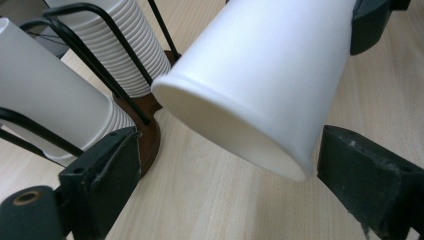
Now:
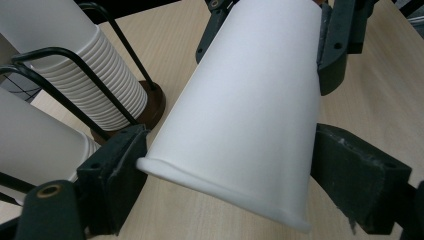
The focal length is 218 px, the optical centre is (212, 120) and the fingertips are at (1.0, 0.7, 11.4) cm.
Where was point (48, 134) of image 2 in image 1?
[77, 91]
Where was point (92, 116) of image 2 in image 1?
[117, 80]
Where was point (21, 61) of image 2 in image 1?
[53, 15]
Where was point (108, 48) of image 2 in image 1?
[137, 11]
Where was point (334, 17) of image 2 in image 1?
out of view
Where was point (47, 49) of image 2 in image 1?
[78, 5]
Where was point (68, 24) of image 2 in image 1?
out of view
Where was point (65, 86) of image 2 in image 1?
[94, 46]
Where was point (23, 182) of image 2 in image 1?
[53, 134]
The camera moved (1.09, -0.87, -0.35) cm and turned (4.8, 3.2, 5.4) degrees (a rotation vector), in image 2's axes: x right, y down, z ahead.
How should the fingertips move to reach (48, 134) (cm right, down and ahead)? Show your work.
Same point in image 1: (77, 91)
Lens distortion: small
Corrected for the turn = (77, 91) rotated by (-4.8, -3.2, -5.4) degrees = (59, 122)
Disparity in y = 122 − 134 = -12 px
Pixels from centre = 122 − 120 = 2 px
Depth = (focal length × move down − pixels from centre × move ahead) / disparity = (218 × (-0.87) − 2 × (-0.35)) / (-12) = (-189.66 − (-0.7)) / (-12) = -188.96 / (-12) = 15.7 cm
Right of the camera = (x − centre x) × depth / focal length = (48 − 212) × 15.7 / 218 = -11.8 cm
Down from the camera = (y − centre y) × depth / focal length = (134 − 120) × 15.7 / 218 = 1.0 cm
From the fingertips = (right, down, depth) − fingertips = (-11.8, 1.0, 15.7) − (1.0, 0.7, 11.4) = (-12.8, 0.3, 4.3) cm
Is that point where the fingertips would close? no
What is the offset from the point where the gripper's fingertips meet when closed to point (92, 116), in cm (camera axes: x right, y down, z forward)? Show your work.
Same point in image 1: (117, 80)
Lens distortion: small
Corrected for the turn = (117, 80) rotated by (-4.8, -3.2, -5.4) degrees = (101, 108)
Disparity in x = 101 − 92 = 9 px, too small to triangulate
Depth by eye ≈ 23.9 cm
Right of the camera = (x − centre x) × depth / focal length = (92 − 212) × 23.9 / 218 = -13.2 cm
Down from the camera = (y − centre y) × depth / focal length = (116 − 120) × 23.9 / 218 = -0.4 cm
From the fingertips = (right, down, depth) − fingertips = (-13.2, -0.4, 23.9) − (1.0, 0.7, 11.4) = (-14.2, -1.1, 12.5) cm
Is that point where the fingertips would close? no
